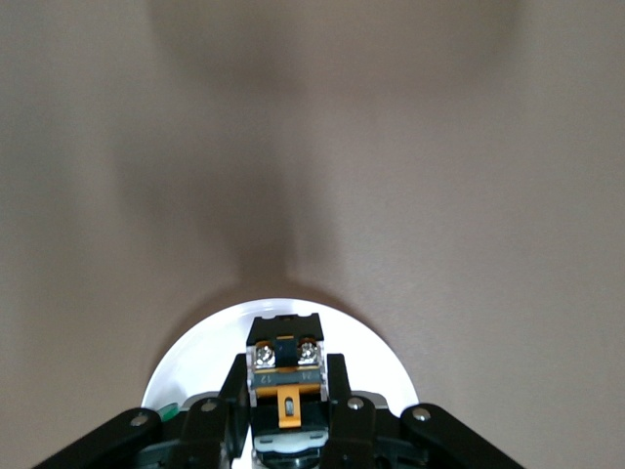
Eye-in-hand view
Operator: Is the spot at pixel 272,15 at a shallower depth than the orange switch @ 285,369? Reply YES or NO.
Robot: NO
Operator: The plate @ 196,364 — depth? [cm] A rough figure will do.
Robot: It's 25cm away.
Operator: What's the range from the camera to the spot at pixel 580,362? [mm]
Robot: About 263mm from the camera.
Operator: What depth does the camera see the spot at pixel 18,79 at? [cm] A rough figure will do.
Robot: That's 25cm.
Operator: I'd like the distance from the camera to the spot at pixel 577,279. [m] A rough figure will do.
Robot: Somewhere near 0.26m.
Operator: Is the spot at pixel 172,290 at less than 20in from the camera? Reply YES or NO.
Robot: YES
